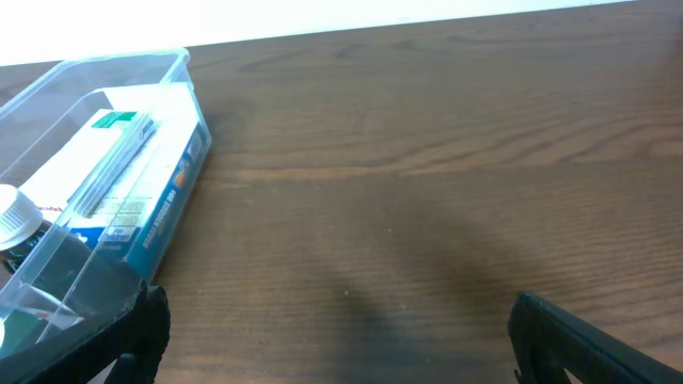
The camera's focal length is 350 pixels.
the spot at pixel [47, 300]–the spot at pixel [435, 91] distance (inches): 15.5
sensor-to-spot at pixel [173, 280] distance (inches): 10.3
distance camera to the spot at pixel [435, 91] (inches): 16.1
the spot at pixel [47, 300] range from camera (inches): 7.2
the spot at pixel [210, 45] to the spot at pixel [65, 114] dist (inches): 12.1
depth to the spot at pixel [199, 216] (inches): 12.1
